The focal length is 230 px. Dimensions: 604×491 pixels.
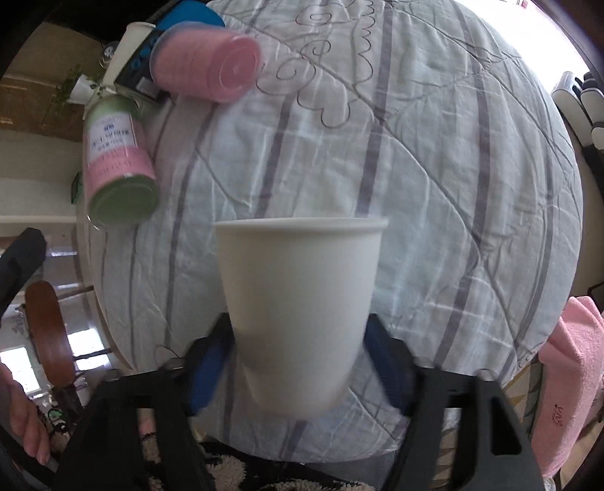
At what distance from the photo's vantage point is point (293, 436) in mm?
141

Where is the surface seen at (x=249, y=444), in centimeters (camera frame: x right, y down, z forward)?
(-4.2, 16.5, 15.5)

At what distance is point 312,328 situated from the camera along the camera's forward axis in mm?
79

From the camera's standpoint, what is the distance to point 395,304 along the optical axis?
0.12m

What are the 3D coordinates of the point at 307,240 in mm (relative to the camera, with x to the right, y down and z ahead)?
(3, -5, 68)

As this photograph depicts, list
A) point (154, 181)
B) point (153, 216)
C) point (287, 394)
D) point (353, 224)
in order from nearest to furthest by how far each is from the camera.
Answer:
point (353, 224) → point (287, 394) → point (154, 181) → point (153, 216)

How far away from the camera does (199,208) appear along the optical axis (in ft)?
0.50

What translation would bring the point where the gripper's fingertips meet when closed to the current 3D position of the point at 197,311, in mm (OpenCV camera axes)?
(-75, 2, 29)

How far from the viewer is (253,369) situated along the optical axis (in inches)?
3.77

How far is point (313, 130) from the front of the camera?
12.7 cm

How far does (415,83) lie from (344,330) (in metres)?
0.15

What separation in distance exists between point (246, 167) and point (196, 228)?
0.06 metres

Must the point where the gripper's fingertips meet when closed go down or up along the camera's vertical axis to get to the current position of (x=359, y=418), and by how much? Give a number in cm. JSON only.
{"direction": "down", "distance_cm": 7.1}

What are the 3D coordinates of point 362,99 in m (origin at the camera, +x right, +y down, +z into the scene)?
(0.040, -0.098, 0.115)

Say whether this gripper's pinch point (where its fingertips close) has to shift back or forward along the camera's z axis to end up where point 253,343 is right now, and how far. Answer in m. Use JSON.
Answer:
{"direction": "back", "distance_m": 0.041}

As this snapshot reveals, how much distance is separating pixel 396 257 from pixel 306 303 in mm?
66

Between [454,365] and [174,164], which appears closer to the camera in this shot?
[454,365]

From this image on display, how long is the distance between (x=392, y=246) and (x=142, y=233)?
20.1cm

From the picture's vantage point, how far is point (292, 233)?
0.221 ft

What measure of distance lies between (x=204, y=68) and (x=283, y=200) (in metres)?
0.10

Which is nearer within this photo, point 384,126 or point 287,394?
point 287,394

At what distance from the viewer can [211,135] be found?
15.0 cm

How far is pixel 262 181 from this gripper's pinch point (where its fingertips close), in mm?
88

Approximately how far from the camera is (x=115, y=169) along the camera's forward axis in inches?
4.64

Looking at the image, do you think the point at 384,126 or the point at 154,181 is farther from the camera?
the point at 154,181

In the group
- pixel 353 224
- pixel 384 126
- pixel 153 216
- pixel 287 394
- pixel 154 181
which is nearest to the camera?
pixel 353 224

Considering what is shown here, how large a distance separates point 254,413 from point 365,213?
0.531 feet
